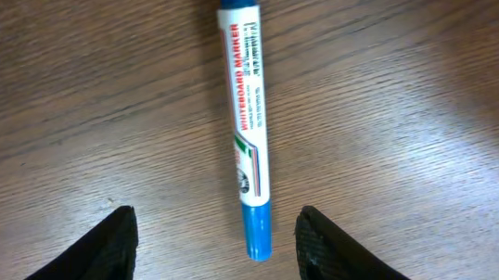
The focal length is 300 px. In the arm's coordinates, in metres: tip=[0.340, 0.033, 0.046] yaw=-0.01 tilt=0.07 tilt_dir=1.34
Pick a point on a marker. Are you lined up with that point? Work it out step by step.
Marker: at (249, 113)
Spot straight below the gripper: (216, 139)
Error right in the picture ≈ 0.014 m
Error up in the picture ≈ 0.020 m
Picture right, in the arm's axes = (cos(yaw), sin(yaw)) = (cos(-0.01), sin(-0.01)) = (1.000, -0.010)
Picture up, in the arm's axes = (-sin(yaw), cos(yaw)) = (0.010, 1.000)
Move = error right · picture right + error up · picture up = 0.014 · (1.000, -0.010) + 0.020 · (0.010, 1.000) = (0.014, 0.020) m
Target = tip + move = (0.340, 0.033) + (0.014, 0.020) = (0.354, 0.053) m
Distance to move = √(0.014² + 0.020²) = 0.024 m
Lined up (within 0.02 m)? 0.024 ≥ 0.02, so no
